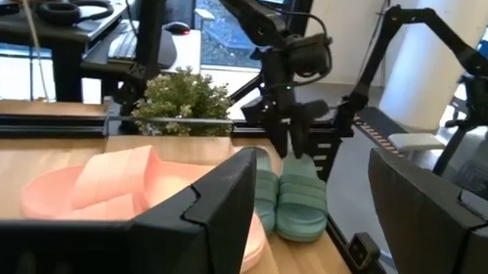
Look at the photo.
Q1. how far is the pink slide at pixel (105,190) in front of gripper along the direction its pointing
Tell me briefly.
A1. 6.9 inches or so.

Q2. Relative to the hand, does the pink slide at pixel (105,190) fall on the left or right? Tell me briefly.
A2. It's left for the pink slide at pixel (105,190).

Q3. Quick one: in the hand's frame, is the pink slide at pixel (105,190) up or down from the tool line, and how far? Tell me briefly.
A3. Go 5.5 inches down.

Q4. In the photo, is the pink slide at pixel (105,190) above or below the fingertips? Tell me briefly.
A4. In the photo, the pink slide at pixel (105,190) is below the fingertips.

